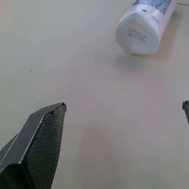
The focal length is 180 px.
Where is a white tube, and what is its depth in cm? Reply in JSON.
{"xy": [147, 21], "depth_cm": 16.0}
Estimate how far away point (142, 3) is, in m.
0.174
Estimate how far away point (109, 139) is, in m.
0.117
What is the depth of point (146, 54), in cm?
17.7
